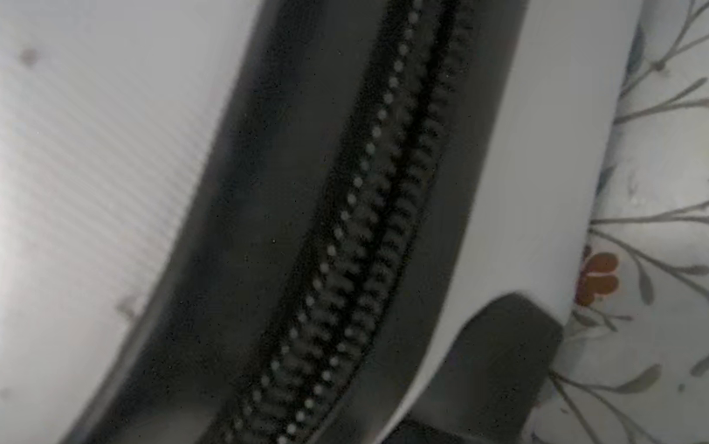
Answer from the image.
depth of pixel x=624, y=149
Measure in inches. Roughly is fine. 7 in
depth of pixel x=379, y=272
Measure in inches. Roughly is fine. 3 in
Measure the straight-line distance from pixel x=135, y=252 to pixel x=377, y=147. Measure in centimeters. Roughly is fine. 3 cm
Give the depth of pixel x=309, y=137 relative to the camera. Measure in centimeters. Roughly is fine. 6 cm
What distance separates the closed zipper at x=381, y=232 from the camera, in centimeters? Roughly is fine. 7 cm
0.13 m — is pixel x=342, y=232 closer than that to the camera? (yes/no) Yes
